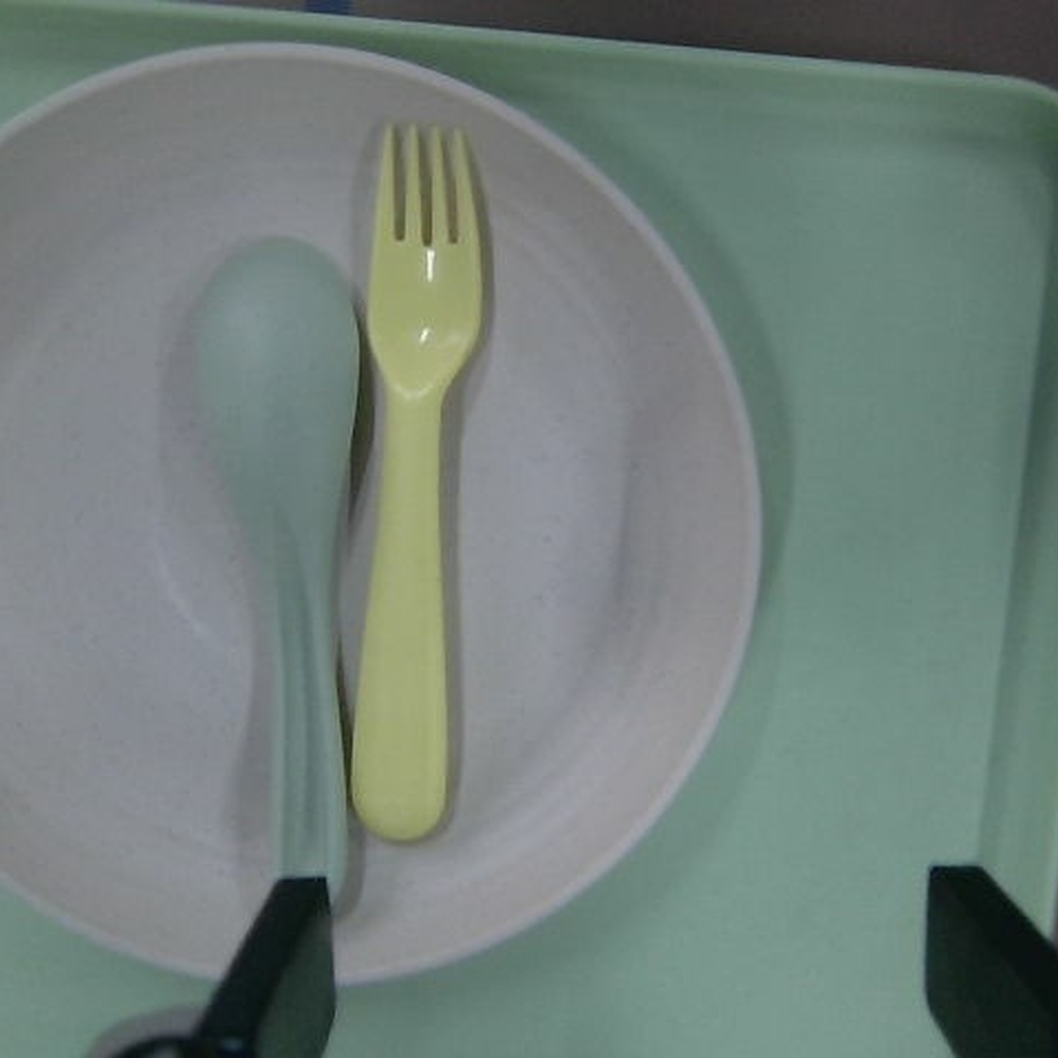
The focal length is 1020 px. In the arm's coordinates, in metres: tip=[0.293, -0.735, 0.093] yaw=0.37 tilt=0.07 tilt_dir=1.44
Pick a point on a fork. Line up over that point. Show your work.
Fork: at (426, 252)
Where the gripper would land: (586, 756)
Gap right in the image ≈ -0.035 m
Gap up in the image ≈ 0.118 m
Image right, in the arm's axes = (cos(yaw), sin(yaw)) = (cos(0.37), sin(0.37)) = (0.932, 0.362)
Image up, in the arm's axes = (-sin(yaw), cos(yaw)) = (-0.362, 0.932)
Move = gap right * image right + gap up * image up = -0.035 * (0.932, 0.362) + 0.118 * (-0.362, 0.932) = (-0.075, 0.097) m
Target = tip + move = (0.293, -0.735) + (-0.075, 0.097) = (0.218, -0.638) m
Length of the move = sqrt((-0.075)^2 + 0.097^2) = 0.123 m
Lined up before moving (within 0.02 m)? 0.123 >= 0.02, so no
